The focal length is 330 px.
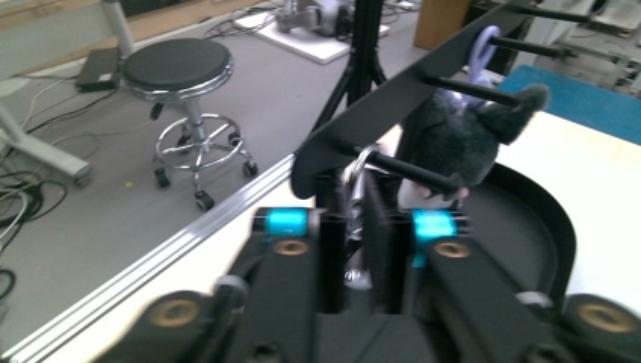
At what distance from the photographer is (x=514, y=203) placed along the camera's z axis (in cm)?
33.7

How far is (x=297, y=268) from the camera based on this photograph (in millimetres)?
61

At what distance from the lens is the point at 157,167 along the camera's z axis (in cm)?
128.5

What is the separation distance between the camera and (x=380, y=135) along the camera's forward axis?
0.446 feet

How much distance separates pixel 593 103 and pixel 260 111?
142.4 centimetres

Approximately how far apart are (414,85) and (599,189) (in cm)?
34.3

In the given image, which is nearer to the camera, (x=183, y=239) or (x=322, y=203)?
(x=322, y=203)

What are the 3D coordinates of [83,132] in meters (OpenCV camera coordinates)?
(-1.052, -0.218, 1.445)

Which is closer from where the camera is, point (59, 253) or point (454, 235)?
point (454, 235)

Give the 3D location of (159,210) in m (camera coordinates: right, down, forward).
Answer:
(-0.566, 0.103, 1.148)

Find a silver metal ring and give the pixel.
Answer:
(356, 220)

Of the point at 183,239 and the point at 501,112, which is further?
the point at 183,239

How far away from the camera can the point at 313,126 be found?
1.498m

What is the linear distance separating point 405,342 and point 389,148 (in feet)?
0.761

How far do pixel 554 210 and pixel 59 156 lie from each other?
4.932ft

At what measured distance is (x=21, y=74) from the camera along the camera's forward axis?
177.0 cm

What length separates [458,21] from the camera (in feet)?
6.337

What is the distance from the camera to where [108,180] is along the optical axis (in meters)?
1.239
